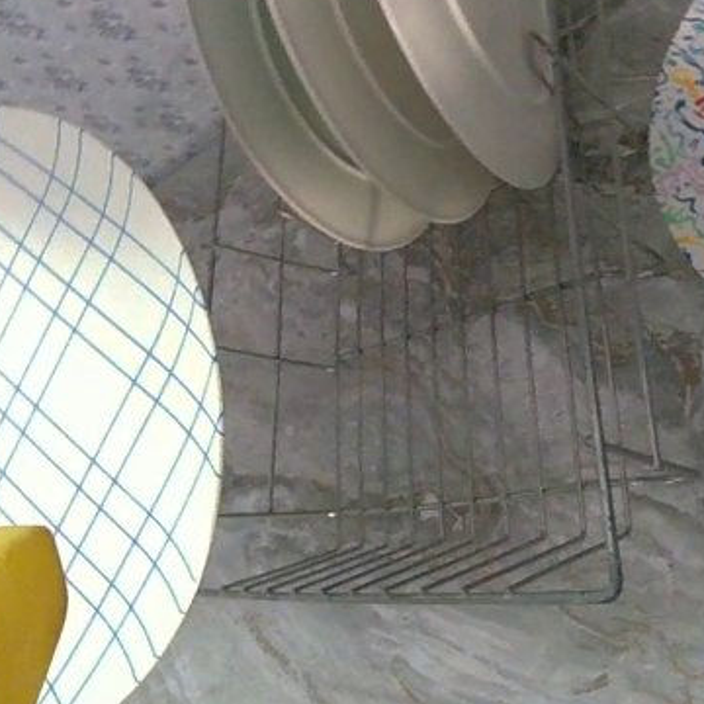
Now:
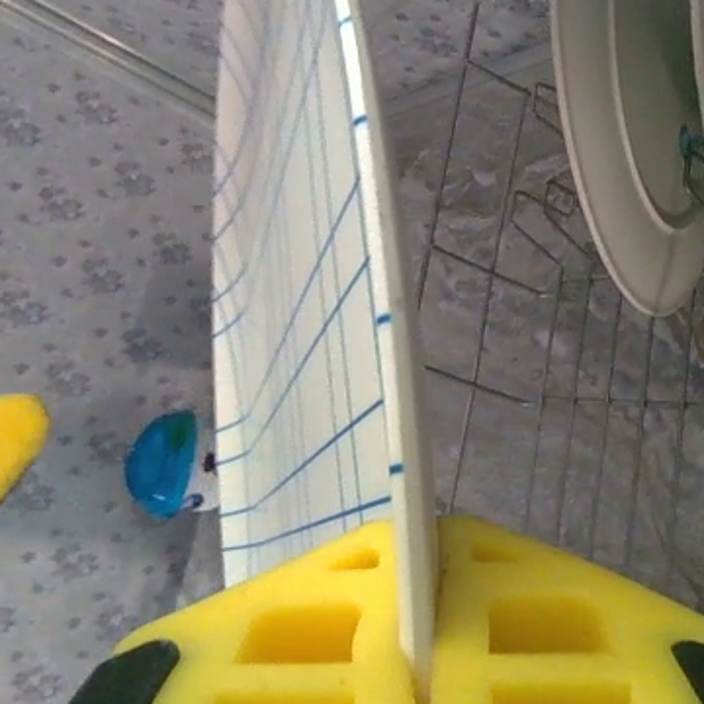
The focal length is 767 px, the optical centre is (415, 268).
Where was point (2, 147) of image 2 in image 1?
out of view
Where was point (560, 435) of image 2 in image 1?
[363, 388]
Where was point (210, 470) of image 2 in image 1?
hidden
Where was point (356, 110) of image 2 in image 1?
moved
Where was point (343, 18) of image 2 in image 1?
moved
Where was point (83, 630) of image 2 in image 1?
out of view
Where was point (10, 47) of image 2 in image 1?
out of view
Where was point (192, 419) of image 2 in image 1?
hidden
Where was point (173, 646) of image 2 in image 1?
on the gripper
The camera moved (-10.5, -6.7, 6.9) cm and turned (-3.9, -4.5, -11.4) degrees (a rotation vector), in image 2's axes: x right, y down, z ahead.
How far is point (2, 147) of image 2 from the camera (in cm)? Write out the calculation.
Match in image 1: out of view, so can't triangulate
Depth ≈ 77.0 cm
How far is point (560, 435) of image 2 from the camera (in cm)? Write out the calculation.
Match in image 1: (363, 388)
Lens distortion: small
With the camera's turn undone = (363, 388) rotated by (3.9, 4.5, 11.4) degrees = (406, 328)
Shift in x = 406 - 560 = -154 px
Pixels from centre = 406 - 415 = -9 px
Depth = (focal length * move right - pixels from centre * move ahead) / shift = (767 * (-10.5) - (-9) * 6.9) / (-154) = (-8053.5 - (-62.1)) / (-154) = -7991.4 / (-154) = 51.9 cm
